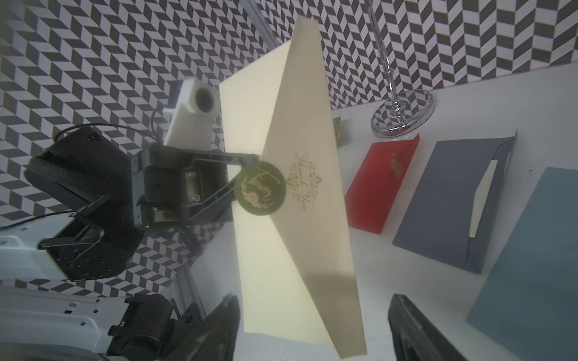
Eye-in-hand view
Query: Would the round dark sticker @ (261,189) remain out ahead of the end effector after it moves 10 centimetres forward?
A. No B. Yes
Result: A
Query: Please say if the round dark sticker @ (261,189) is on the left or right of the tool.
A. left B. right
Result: A
